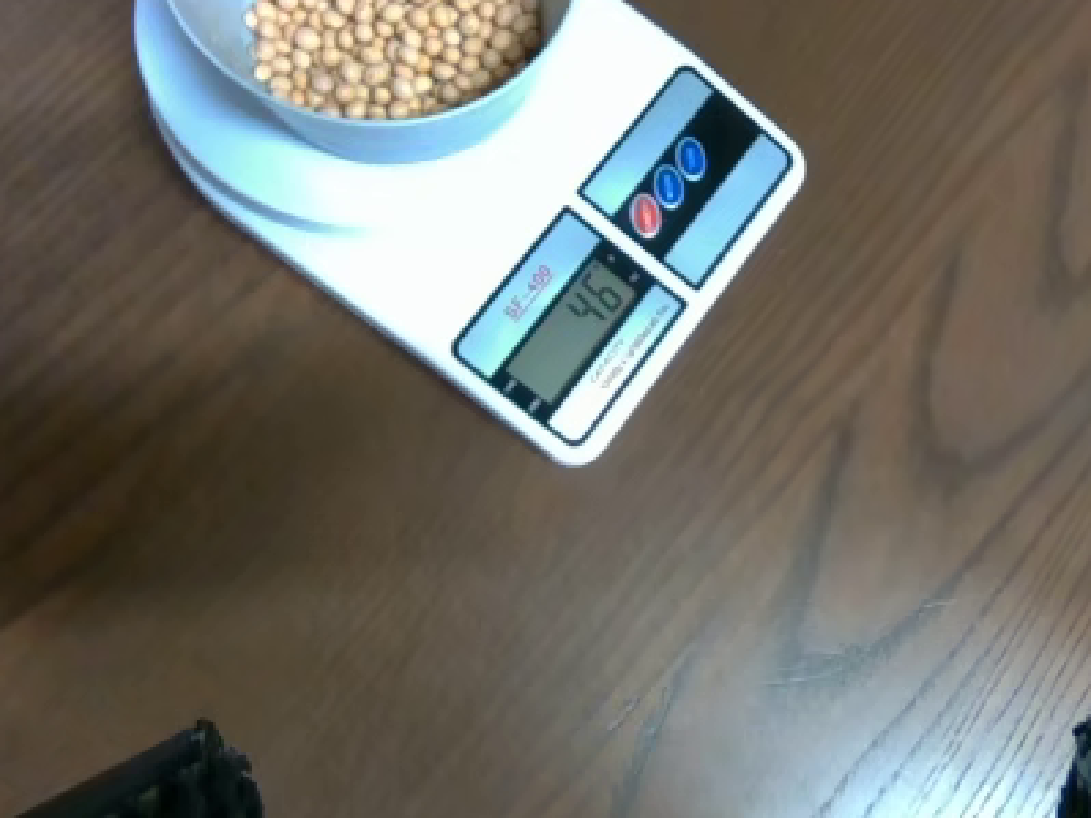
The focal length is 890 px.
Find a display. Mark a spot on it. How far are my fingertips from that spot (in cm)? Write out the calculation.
Where the fingertips would meet: pixel (654, 793), depth ≈ 9.5 cm
Display: pixel (586, 313), depth ≈ 31.2 cm
Ahead = object depth - fingertip depth = 31.2 - 9.5 = 21.7 cm
Right of the fingertips ≈ -2.6 cm
Down from the fingertips ≈ -9.2 cm
Straight-line distance = √(ahead² + right² + down²) = √(21.7² + (-2.6)² + (-9.2)²) = 23.7 cm
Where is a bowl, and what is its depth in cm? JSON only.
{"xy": [378, 140], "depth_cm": 25.7}
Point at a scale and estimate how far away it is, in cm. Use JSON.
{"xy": [537, 255], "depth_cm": 30.9}
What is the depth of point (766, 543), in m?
0.328
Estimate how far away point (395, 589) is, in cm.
30.6
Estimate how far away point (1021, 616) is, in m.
0.340
